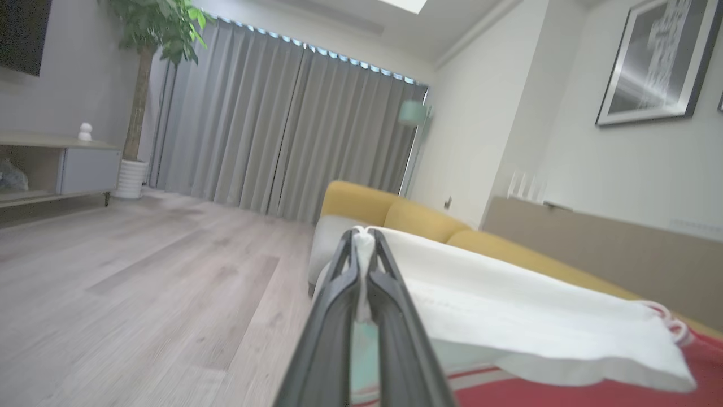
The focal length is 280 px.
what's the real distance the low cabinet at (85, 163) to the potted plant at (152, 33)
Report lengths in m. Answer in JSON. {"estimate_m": 1.27}
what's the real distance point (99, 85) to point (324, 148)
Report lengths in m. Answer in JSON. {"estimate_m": 2.09}
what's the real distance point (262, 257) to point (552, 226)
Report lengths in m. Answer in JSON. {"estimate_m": 1.81}
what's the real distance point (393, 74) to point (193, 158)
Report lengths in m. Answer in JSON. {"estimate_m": 2.55}
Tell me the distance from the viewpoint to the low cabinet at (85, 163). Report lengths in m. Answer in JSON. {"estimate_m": 1.80}
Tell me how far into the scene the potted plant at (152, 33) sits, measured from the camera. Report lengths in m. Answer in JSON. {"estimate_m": 2.24}
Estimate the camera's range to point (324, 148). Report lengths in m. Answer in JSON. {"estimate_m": 3.34}
